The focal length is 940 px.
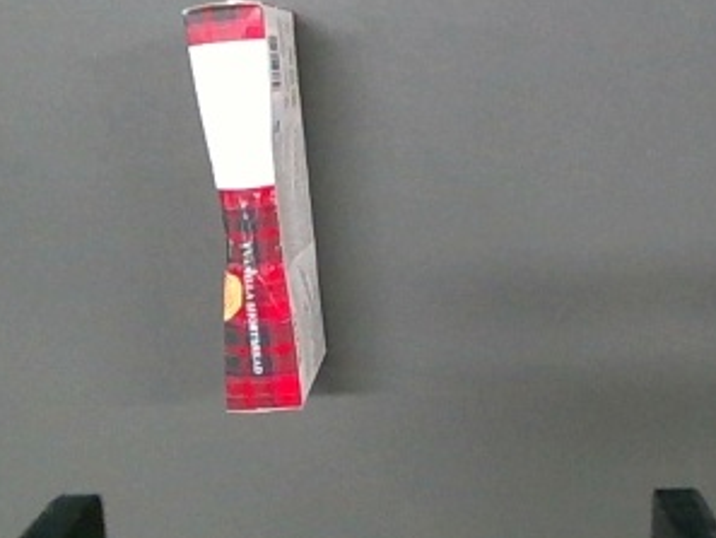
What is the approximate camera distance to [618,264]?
532 mm

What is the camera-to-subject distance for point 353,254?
1.782ft

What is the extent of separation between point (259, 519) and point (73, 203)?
0.722ft

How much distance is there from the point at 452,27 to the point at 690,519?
416mm

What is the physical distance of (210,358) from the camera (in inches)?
22.97

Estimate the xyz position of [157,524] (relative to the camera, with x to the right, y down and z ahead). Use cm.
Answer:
(-12.1, 15.5, 59.7)

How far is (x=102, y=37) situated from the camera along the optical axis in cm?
52.4

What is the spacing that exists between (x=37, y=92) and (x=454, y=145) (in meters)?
0.24

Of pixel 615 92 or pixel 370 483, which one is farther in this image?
pixel 370 483

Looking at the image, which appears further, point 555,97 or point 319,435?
point 319,435

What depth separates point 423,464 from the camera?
1.882 feet

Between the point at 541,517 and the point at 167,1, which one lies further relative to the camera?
the point at 541,517

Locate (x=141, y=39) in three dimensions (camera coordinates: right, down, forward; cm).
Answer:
(-11.9, -12.8, 52.2)

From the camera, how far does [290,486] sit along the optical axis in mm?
584

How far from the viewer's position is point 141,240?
55.3 centimetres

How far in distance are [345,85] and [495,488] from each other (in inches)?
10.19

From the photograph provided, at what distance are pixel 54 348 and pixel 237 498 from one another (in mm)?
141

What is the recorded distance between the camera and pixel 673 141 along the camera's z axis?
511mm

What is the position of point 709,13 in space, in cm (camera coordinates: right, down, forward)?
(19.4, -14.1, 49.1)

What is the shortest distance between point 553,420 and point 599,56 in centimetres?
21.7

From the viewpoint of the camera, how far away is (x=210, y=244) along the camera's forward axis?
1.859ft
